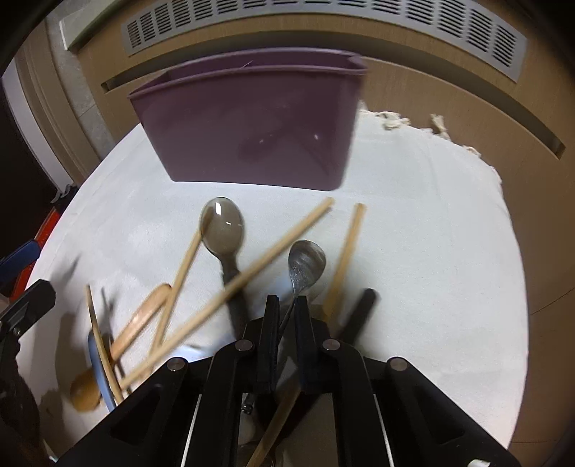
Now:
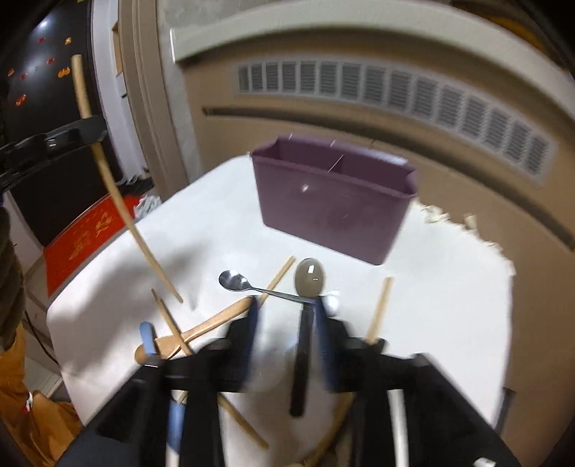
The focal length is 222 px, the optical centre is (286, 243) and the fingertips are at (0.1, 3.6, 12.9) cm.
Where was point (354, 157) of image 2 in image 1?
[269, 55]
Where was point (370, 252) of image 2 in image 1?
[319, 174]
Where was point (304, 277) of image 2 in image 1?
[214, 226]
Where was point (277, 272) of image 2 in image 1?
[193, 236]
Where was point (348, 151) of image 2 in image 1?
[259, 53]
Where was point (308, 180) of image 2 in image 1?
[207, 91]
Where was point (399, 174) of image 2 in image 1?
[335, 58]
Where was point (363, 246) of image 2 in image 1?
[307, 168]
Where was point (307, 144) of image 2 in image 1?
[203, 61]
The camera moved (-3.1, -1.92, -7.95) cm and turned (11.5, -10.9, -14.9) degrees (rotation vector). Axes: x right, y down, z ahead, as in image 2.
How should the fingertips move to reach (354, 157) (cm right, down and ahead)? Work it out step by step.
In image 1: (269, 55)
Lens distortion: too large to triangulate
Depth by eye ≈ 25.0 cm
Right of the camera ≈ 8.4 cm
Down from the camera ≈ -10.6 cm
From the fingertips = (right, down, depth) - fingertips = (8.4, -10.6, 25.0) - (0.1, 3.6, 12.9) = (8.3, -14.2, 12.1) cm
Is that point where the fingertips would close? no
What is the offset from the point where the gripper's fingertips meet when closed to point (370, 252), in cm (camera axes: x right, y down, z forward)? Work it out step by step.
In image 1: (319, 174)
Lens distortion: too large to triangulate
Depth by eye ≈ 24.5 cm
Right of the camera ≈ 9.7 cm
Down from the camera ≈ 1.0 cm
From the fingertips = (right, down, depth) - fingertips = (9.7, 1.0, 24.5) - (0.1, 3.6, 12.9) = (9.6, -2.6, 11.6) cm
Is that point where the fingertips would close? no
